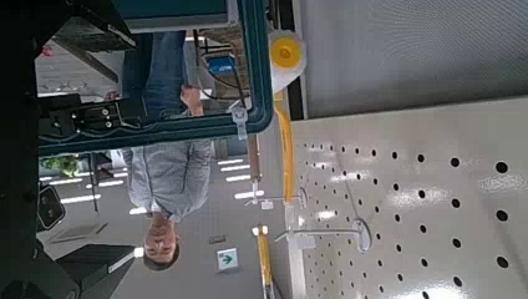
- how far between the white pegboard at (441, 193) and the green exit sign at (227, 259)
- 3.341 m.
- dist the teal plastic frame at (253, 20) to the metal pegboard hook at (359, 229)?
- 0.254 m.
